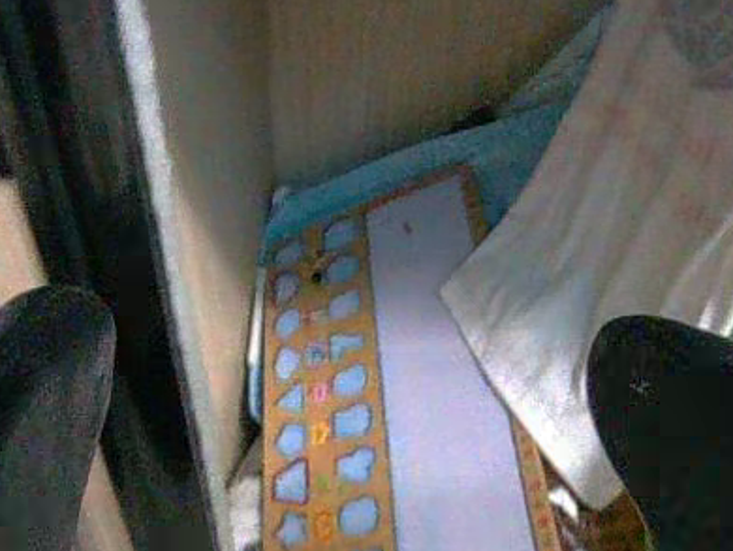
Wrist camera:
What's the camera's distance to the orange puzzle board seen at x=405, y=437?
21.3 in.
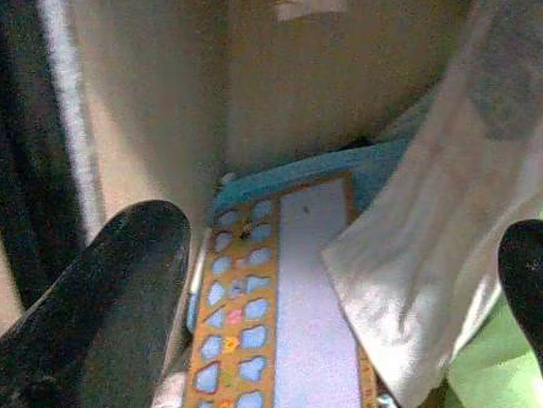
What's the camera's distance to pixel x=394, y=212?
21.0 in.
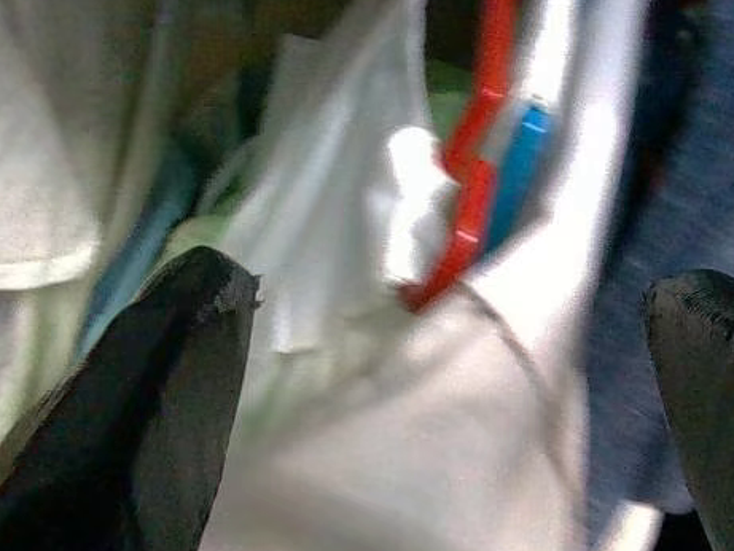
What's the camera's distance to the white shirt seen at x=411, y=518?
4.4 in.
